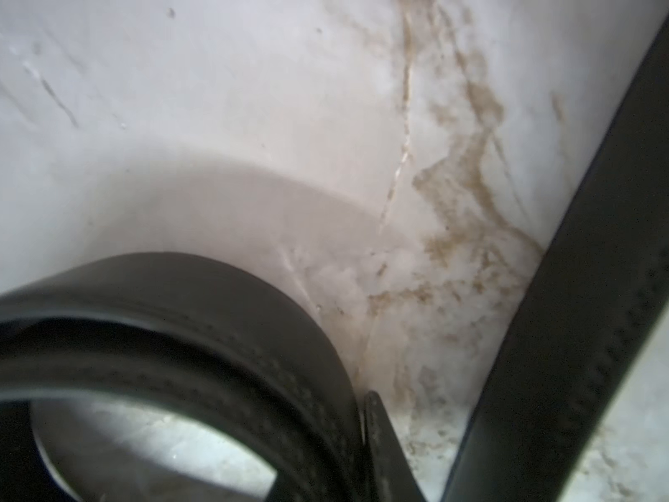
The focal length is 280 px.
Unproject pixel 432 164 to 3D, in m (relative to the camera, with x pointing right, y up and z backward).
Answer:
(0.028, 0.023, -0.079)

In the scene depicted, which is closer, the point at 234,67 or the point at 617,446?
the point at 234,67

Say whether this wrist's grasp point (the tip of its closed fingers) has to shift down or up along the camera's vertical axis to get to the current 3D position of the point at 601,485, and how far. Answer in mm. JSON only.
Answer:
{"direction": "down", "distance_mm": 34}

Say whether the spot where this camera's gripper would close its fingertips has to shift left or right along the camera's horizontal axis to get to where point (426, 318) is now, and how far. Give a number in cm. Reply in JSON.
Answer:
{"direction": "right", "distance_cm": 2.6}

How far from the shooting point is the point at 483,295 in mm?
88

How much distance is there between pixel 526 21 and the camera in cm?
7.1

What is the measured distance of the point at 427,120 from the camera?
76mm

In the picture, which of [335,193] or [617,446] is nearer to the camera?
[335,193]

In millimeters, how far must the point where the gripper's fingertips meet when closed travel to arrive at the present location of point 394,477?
35

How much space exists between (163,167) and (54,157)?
2.9cm

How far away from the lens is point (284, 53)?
72 mm

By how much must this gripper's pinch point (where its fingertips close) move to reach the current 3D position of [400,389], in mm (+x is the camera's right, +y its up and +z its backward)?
(19, 6, 0)

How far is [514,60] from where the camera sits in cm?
7.3

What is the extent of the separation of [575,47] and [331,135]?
6.8cm

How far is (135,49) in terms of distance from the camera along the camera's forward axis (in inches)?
2.85

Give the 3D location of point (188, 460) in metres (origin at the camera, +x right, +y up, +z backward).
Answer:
(-0.052, -0.069, -0.102)

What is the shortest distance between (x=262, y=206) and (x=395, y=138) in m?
0.041

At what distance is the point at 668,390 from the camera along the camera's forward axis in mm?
96

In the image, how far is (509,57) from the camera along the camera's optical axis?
0.237 ft

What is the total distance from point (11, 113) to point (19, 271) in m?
0.041

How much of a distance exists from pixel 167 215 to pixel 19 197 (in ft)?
0.131

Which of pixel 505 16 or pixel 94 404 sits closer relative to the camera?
pixel 505 16

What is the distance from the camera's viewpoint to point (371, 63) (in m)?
0.073

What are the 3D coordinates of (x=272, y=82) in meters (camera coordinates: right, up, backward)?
(-0.016, 0.041, -0.074)

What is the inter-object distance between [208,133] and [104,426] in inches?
3.87
